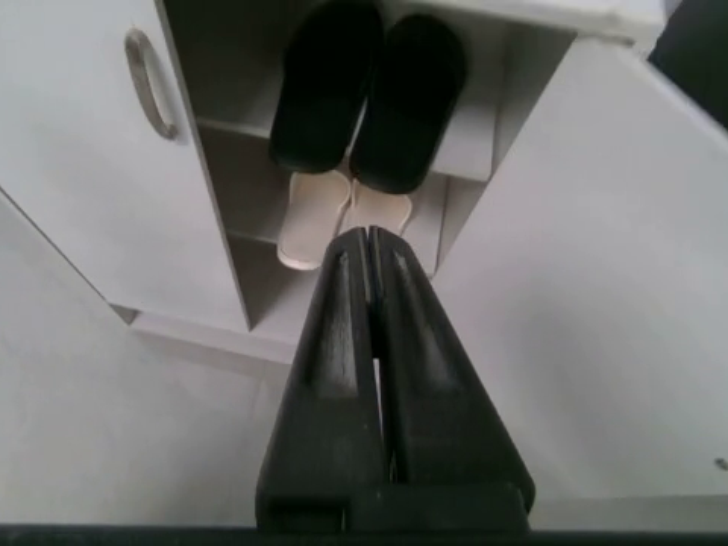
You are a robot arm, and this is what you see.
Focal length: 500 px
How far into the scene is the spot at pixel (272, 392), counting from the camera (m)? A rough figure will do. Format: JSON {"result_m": 1.09}
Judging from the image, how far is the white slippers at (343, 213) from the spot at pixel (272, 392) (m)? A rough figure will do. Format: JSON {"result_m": 0.53}
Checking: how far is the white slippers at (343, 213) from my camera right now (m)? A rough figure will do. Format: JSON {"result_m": 0.73}
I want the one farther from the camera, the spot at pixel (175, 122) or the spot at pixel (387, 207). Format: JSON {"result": "spot at pixel (387, 207)"}
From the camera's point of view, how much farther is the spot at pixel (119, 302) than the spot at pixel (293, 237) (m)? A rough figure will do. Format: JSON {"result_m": 0.18}
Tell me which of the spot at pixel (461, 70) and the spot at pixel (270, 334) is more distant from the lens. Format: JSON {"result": "spot at pixel (270, 334)"}
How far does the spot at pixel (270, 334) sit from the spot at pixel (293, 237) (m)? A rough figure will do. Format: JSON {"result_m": 0.29}
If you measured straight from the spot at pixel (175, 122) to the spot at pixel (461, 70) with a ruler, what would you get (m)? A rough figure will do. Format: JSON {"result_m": 0.29}
